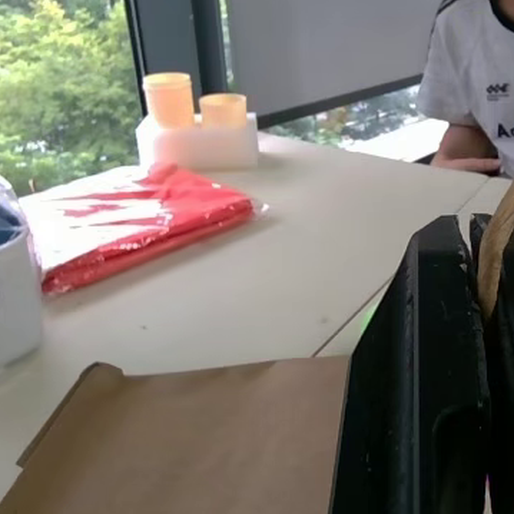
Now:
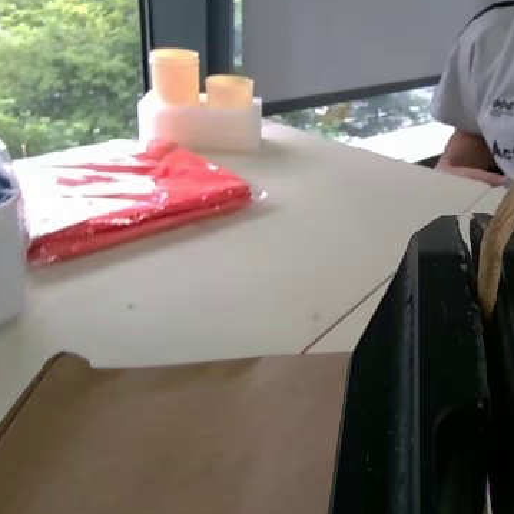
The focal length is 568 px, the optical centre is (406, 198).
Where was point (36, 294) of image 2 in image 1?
[53, 323]
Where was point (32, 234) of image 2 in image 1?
[44, 266]
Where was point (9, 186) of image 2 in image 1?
[17, 224]
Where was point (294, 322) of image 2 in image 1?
[302, 329]
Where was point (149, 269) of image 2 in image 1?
[160, 290]
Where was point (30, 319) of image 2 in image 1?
[51, 348]
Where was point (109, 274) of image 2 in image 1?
[122, 298]
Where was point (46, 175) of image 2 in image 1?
[52, 209]
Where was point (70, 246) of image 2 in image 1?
[83, 275]
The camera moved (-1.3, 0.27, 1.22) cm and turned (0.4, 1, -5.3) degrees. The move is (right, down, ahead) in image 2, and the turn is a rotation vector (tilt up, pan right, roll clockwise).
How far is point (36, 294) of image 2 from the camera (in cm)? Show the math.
In image 1: (53, 323)
Lens distortion: too large to triangulate
Estimated depth ≈ 41.6 cm
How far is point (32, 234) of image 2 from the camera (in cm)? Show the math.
In image 1: (44, 266)
Lens distortion: too large to triangulate
Estimated depth ≈ 43.9 cm
